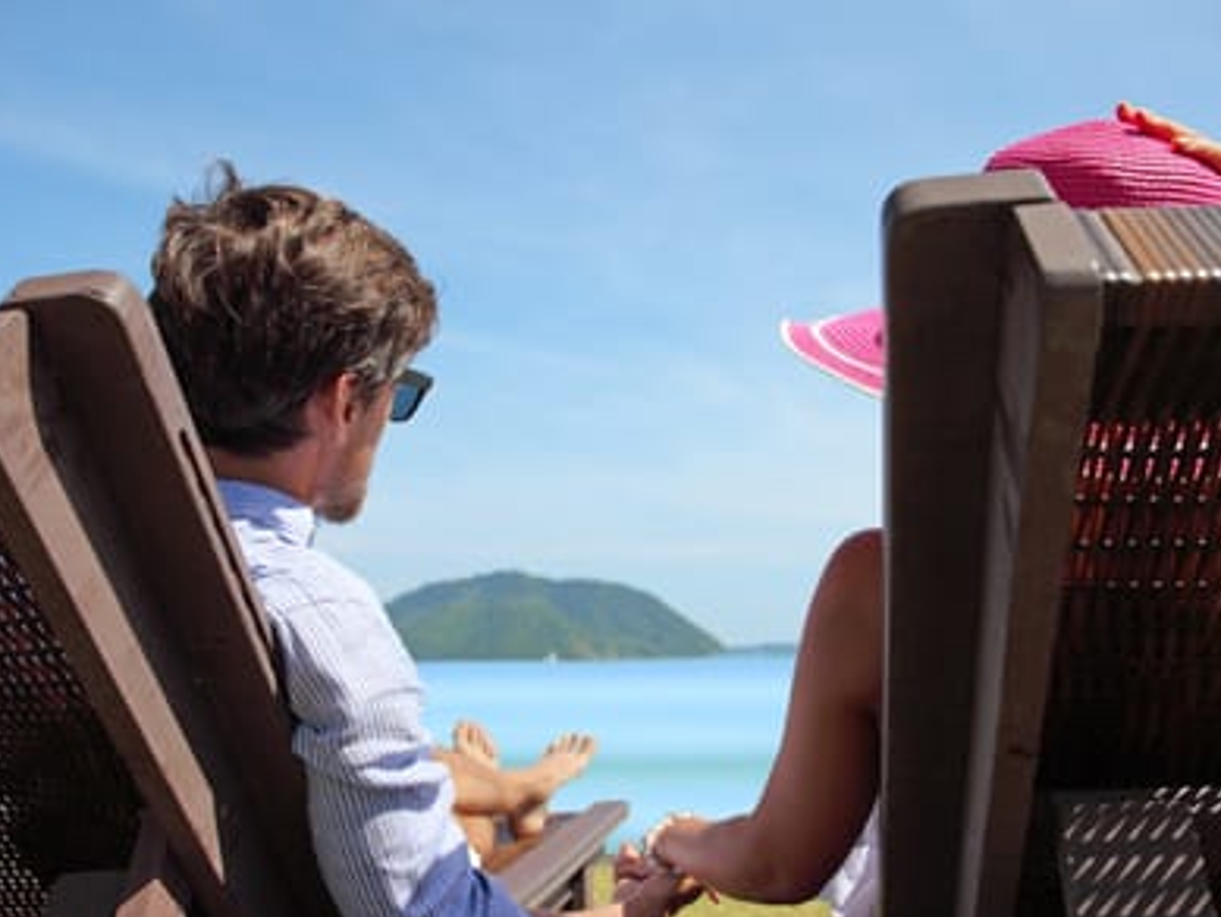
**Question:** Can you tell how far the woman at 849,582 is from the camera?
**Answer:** 112.9 centimeters

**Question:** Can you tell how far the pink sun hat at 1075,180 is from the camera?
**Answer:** 108.2 centimeters

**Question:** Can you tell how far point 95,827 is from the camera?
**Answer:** 117.1 centimeters

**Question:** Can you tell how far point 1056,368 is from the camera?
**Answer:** 77.5 centimeters

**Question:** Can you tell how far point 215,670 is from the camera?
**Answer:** 104.6 centimeters

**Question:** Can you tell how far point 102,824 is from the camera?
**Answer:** 116.8 centimeters

